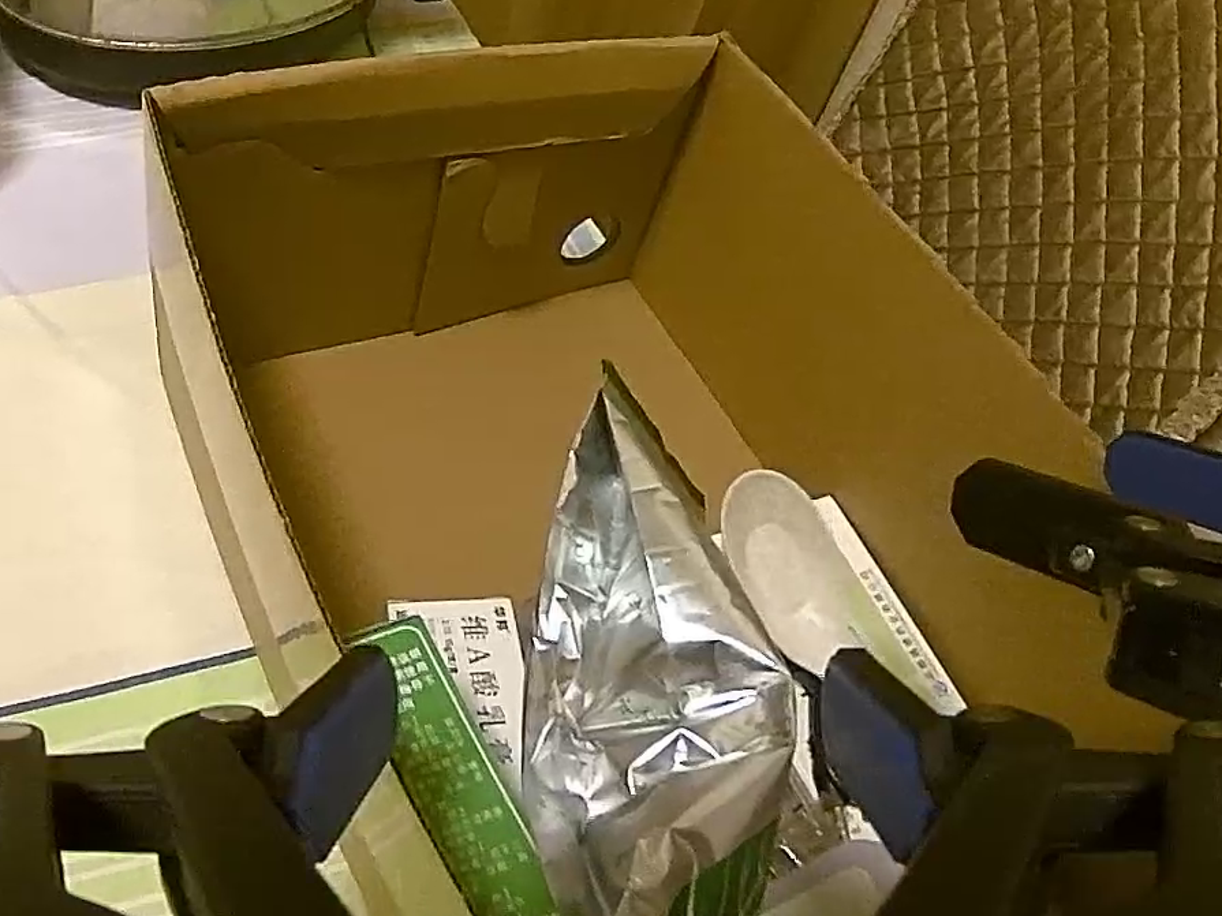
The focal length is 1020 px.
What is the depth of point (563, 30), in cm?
75.8
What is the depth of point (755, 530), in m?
0.318
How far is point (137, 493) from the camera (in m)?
0.326
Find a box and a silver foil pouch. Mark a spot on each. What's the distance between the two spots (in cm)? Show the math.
Box: at (387, 324), depth ≈ 39.2 cm
Silver foil pouch: at (660, 694), depth ≈ 24.0 cm
Offset in the image plane ≈ 14.4 cm
Depth offset = 39.2 − 24.0 = 15.2 cm
Straight-line distance = √(offset in the image plane² + depth offset²) = √(14.4² + 15.2²) = 20.9 cm
